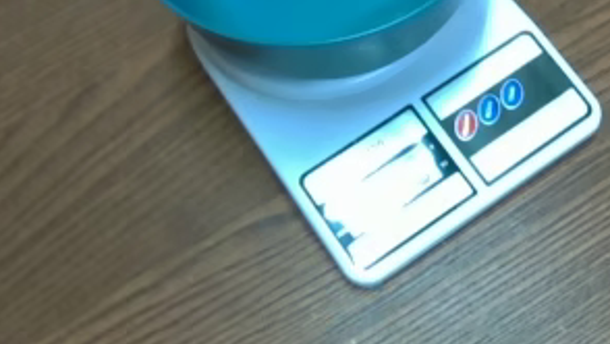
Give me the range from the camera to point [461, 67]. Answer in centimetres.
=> Its depth is about 33.4 cm.
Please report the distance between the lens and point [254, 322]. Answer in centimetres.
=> Maybe 32.9 cm.
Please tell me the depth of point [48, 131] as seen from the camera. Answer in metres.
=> 0.390 m or so.
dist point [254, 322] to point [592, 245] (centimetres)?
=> approx 16.7 cm
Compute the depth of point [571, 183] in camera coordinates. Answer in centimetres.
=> It's 32.3 cm away.
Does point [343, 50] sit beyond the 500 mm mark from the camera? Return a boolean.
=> False
